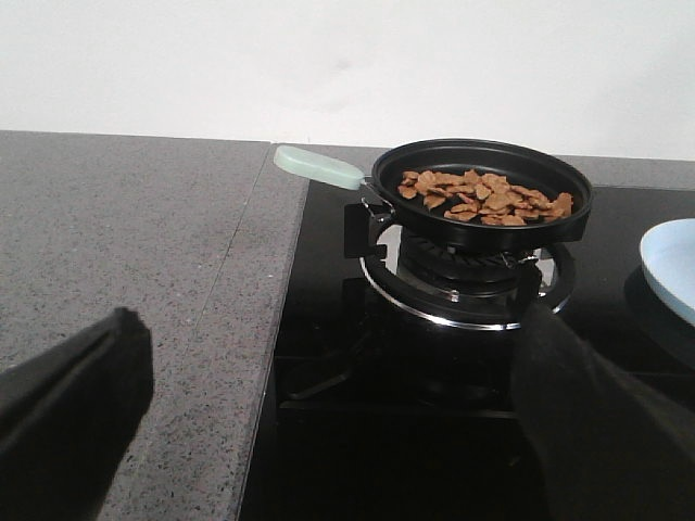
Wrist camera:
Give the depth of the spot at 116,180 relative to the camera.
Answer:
58.4 centimeters
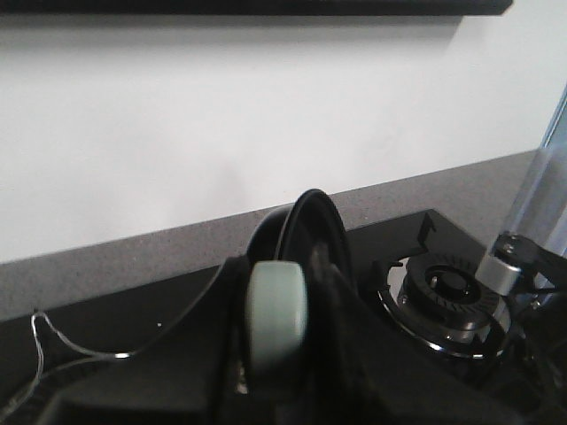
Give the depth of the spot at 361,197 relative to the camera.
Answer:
77.6 centimeters
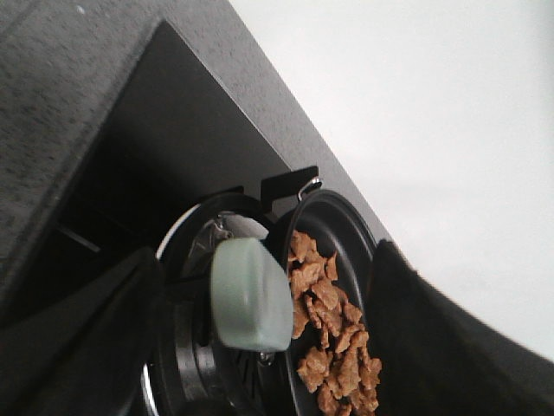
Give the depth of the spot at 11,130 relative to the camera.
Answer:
19.5 centimeters
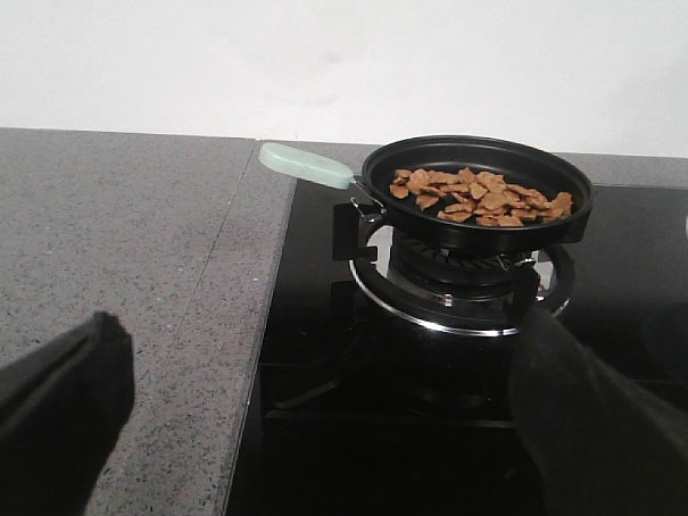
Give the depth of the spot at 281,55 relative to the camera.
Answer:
63.2 centimeters
